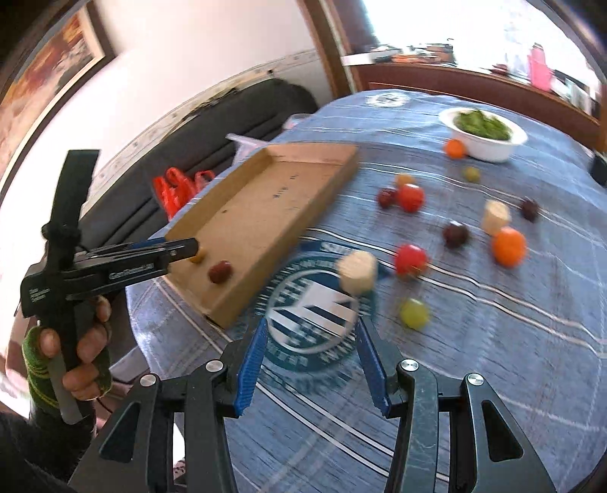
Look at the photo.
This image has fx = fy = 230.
The pale chunk at 357,271 has a depth from the camera of 7.3 inches.
The orange fruit at 509,245 appears at a camera distance of 6.0 inches.
The distance separating the orange fruit at 509,245 and the dark red date at 220,271 is roughly 11.8 inches.
Looking at the red tomato at 411,259 and the dark red date at 220,271, what sits nearer the lens is the red tomato.
From the lens, the green grape at 414,313 is about 6.4 inches away.
The distance from the camera to the surface at 232,334 minus the distance to the surface at 332,361 comes out to 1.6 inches.
